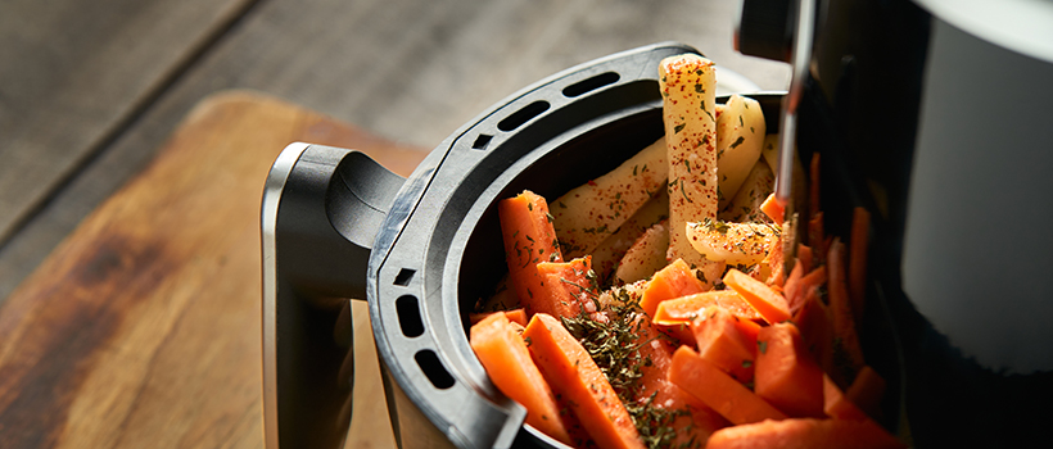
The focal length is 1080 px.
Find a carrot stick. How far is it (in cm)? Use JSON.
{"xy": [843, 317], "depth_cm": 34.4}
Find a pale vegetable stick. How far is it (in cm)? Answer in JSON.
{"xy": [690, 149], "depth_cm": 44.2}
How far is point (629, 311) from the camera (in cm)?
43.3
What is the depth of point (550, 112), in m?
0.478
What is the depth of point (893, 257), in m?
0.328
